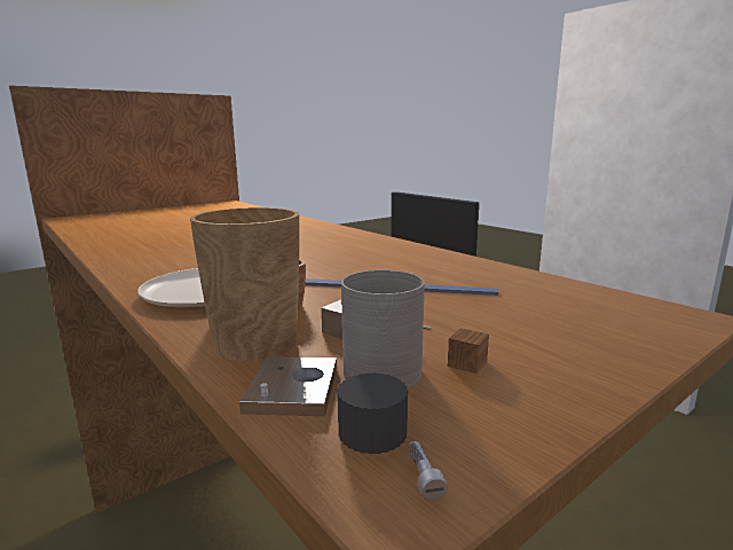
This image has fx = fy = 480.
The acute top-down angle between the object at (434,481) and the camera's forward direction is 11°.
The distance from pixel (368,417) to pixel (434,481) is 5.5 cm.
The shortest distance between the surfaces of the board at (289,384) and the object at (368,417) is 1.6 cm.
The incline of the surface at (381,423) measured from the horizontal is 90°.
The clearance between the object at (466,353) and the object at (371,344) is 2.4 cm.
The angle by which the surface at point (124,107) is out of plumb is 0°.
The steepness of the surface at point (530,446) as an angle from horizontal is 0°.
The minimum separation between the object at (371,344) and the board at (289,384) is 0.6 cm.
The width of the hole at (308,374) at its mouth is 2.5 cm.
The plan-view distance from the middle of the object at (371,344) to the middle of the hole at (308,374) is 6.3 cm.
